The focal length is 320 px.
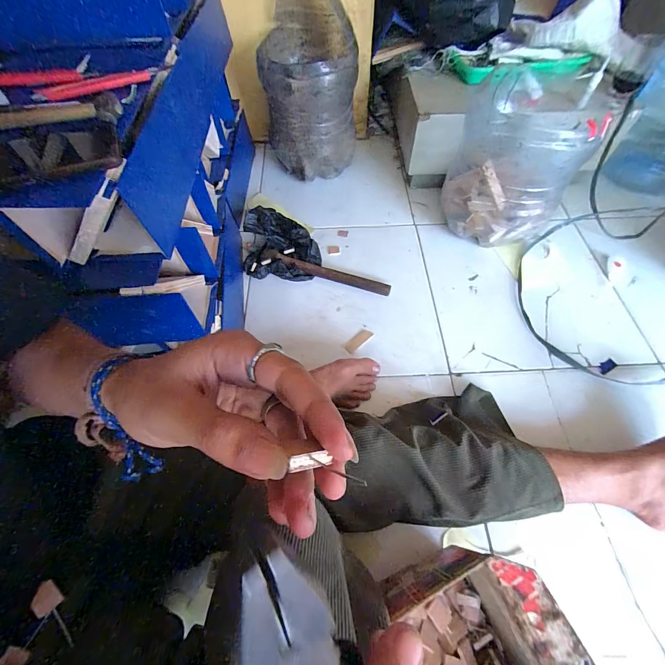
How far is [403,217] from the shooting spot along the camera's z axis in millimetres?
809

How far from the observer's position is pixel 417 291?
68.7cm

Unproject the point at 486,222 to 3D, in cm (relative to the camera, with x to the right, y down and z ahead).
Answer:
(33.0, -23.6, 67.5)

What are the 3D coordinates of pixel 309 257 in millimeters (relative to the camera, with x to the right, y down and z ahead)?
(-51, -170, 724)

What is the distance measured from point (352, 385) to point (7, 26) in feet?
2.379

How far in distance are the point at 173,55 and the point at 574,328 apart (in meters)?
0.853

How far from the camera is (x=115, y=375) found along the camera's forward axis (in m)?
0.209

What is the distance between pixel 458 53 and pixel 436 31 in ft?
0.287

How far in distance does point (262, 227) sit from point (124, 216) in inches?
11.61

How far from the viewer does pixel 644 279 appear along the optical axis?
0.687 meters

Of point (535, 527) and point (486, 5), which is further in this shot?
point (486, 5)

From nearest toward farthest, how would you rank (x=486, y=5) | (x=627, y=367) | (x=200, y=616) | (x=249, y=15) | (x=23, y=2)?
(x=200, y=616) < (x=23, y=2) < (x=627, y=367) < (x=486, y=5) < (x=249, y=15)

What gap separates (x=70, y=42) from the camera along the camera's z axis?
472mm

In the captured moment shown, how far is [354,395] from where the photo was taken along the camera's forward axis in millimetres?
568

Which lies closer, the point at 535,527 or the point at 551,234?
the point at 535,527

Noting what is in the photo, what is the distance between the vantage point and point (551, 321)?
2.131 feet

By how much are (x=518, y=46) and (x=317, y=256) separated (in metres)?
0.656

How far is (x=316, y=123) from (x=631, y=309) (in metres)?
0.769

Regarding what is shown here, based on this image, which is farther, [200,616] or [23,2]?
[23,2]

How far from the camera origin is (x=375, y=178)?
0.858 meters

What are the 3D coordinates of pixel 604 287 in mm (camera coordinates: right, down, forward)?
(590, -98, 682)

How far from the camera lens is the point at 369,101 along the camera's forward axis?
2.939 ft

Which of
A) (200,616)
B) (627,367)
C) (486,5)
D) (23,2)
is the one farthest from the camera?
(486,5)
